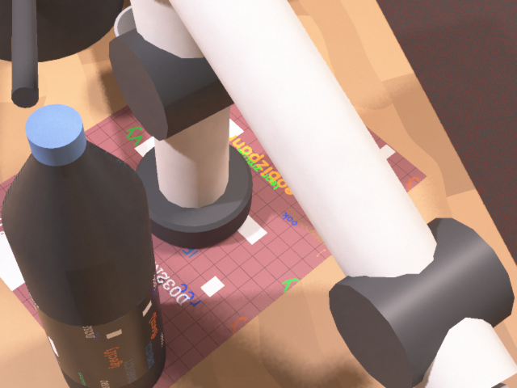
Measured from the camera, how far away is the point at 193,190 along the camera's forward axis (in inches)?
28.04

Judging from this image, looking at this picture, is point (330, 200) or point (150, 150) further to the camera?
point (150, 150)

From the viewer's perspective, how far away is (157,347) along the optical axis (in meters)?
0.64

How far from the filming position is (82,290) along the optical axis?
19.51 inches

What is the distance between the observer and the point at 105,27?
89.0 centimetres

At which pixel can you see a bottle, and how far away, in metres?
[86,255], 0.471 metres

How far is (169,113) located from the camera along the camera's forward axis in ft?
1.92

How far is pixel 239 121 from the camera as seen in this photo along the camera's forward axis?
838 millimetres

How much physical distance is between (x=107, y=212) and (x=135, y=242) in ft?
0.10

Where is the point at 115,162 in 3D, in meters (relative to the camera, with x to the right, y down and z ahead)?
(-0.085, -0.019, 0.486)

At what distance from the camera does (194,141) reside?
65.5 cm

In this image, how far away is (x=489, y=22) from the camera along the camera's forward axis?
2056 mm

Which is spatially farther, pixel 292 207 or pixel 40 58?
pixel 40 58

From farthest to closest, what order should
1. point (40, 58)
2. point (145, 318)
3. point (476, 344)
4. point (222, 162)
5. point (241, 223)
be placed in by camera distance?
1. point (40, 58)
2. point (241, 223)
3. point (222, 162)
4. point (145, 318)
5. point (476, 344)

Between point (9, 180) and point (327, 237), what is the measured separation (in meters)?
0.38

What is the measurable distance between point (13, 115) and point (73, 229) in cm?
40.9

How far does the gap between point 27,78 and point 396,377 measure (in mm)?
380

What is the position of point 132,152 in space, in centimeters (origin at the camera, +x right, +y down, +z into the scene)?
(-12.5, -4.1, 81.1)
